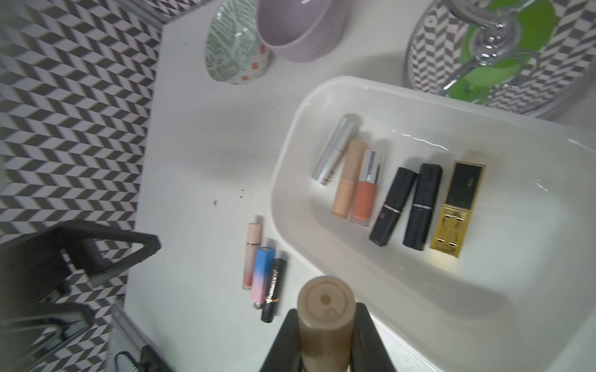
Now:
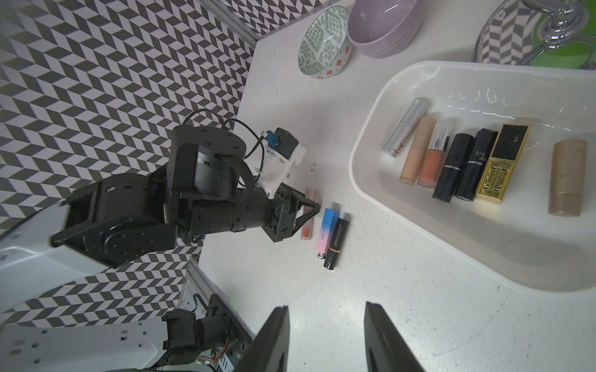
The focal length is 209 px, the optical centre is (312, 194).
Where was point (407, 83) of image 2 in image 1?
[330, 100]
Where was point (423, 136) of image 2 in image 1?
[354, 164]
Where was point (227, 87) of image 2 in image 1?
[131, 85]
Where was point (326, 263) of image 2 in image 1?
[263, 315]
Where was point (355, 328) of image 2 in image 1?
out of view
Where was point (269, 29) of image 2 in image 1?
[178, 10]
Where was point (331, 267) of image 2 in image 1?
[268, 319]
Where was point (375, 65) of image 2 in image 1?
[299, 69]
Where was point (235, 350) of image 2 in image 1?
out of view
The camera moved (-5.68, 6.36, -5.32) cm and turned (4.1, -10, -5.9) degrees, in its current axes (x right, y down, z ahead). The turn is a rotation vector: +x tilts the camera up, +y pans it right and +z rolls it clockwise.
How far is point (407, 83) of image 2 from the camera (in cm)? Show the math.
Match in image 1: (330, 100)
Lens distortion: small, but non-square pixels can throw off triangulation
Depth by eye ≈ 27.3 cm
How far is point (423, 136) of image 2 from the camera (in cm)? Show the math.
Match in image 1: (354, 164)
Lens distortion: small
Corrected for the turn = (354, 164) rotated by (-4.1, 10, 5.9) degrees = (396, 185)
Parallax in y = 185 - 136 = 49 px
Pixels from centre = 185 - 194 = -9 px
Depth = (focal length × move down - pixels from centre × move ahead) / parallax = (209 × 6.36 - (-9) × (-5.32)) / 49 = (1329.24 - 47.88) / 49 = 1281.36 / 49 = 26.2 cm
